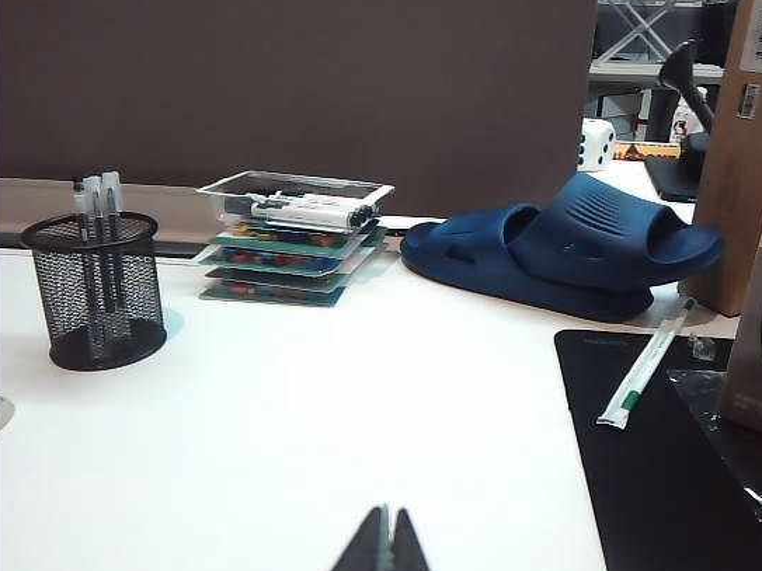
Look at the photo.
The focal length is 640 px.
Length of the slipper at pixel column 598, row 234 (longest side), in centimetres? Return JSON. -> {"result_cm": 14.0}
